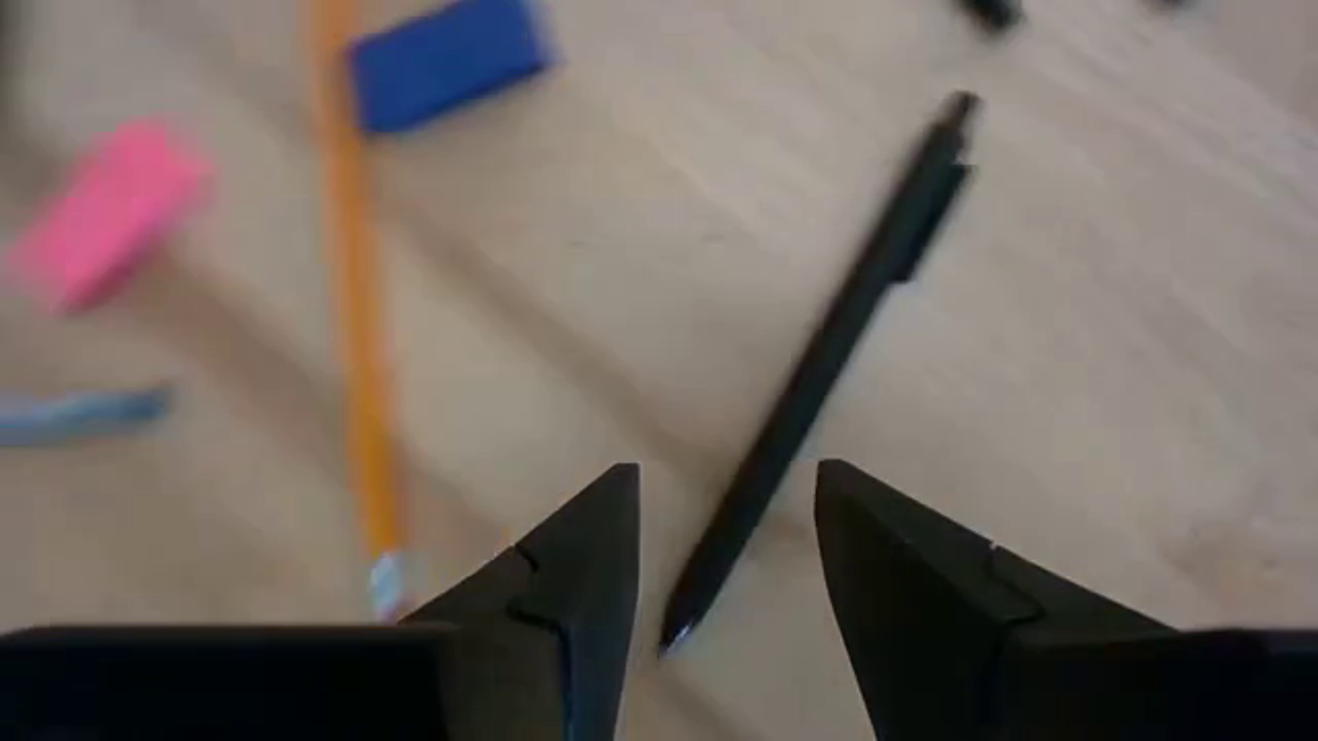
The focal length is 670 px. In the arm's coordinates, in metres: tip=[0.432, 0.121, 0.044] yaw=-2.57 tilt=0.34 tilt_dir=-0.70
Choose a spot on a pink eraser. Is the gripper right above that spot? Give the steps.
Pink eraser: at (108, 210)
Where the gripper would land: (728, 442)
Error right in the image ≈ -0.160 m
Error up in the image ≈ 0.058 m
Image right, in the arm's axes = (cos(yaw), sin(yaw)) = (cos(-2.57), sin(-2.57)) = (-0.841, -0.541)
Image up, in the arm's axes = (-sin(yaw), cos(yaw)) = (0.541, -0.841)
Move = error right × image right + error up × image up = -0.160 × (-0.841, -0.541) + 0.058 × (0.541, -0.841) = (0.166, 0.038) m
Target = tip + move = (0.432, 0.121) + (0.166, 0.038) = (0.598, 0.159) m
Distance to move = √(0.166² + 0.038²) = 0.170 m
Lined up (within 0.02 m)? 0.170 ≥ 0.02, so no
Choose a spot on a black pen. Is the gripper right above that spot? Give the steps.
Black pen: at (824, 369)
Where the gripper would land: (728, 442)
Error right in the image ≈ 0.023 m
Error up in the image ≈ 0.017 m
Image right, in the arm's axes = (cos(yaw), sin(yaw)) = (cos(-2.57), sin(-2.57)) = (-0.841, -0.541)
Image up, in the arm's axes = (-sin(yaw), cos(yaw)) = (0.541, -0.841)
Move = error right × image right + error up × image up = 0.023 × (-0.841, -0.541) + 0.017 × (0.541, -0.841) = (-0.010, -0.027) m
Target = tip + move = (0.432, 0.121) + (-0.010, -0.027) = (0.422, 0.094) m
Distance to move = √((-0.010)² + (-0.027)²) = 0.029 m
Lined up (within 0.02 m)? 0.029 ≥ 0.02, so no
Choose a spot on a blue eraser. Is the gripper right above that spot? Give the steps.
Blue eraser: at (445, 58)
Where the gripper would land: (728, 442)
Error right in the image ≈ -0.069 m
Error up in the image ≈ 0.093 m
Image right, in the arm's axes = (cos(yaw), sin(yaw)) = (cos(-2.57), sin(-2.57)) = (-0.841, -0.541)
Image up, in the arm's axes = (-sin(yaw), cos(yaw)) = (0.541, -0.841)
Move = error right × image right + error up × image up = -0.069 × (-0.841, -0.541) + 0.093 × (0.541, -0.841) = (0.108, -0.041) m
Target = tip + move = (0.432, 0.121) + (0.108, -0.041) = (0.540, 0.080) m
Distance to move = √(0.108² + (-0.041)²) = 0.116 m
Lined up (within 0.02 m)? 0.116 ≥ 0.02, so no
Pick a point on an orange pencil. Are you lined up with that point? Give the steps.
Orange pencil: at (353, 289)
Where the gripper would land: (728, 442)
Error right in the image ≈ -0.094 m
Error up in the image ≈ 0.037 m
Image right, in the arm's axes = (cos(yaw), sin(yaw)) = (cos(-2.57), sin(-2.57)) = (-0.841, -0.541)
Image up, in the arm's axes = (-sin(yaw), cos(yaw)) = (0.541, -0.841)
Move = error right × image right + error up × image up = -0.094 × (-0.841, -0.541) + 0.037 × (0.541, -0.841) = (0.099, 0.020) m
Target = tip + move = (0.432, 0.121) + (0.099, 0.020) = (0.531, 0.141) m
Distance to move = √(0.099² + 0.020²) = 0.101 m
Lined up (within 0.02 m)? 0.101 ≥ 0.02, so no
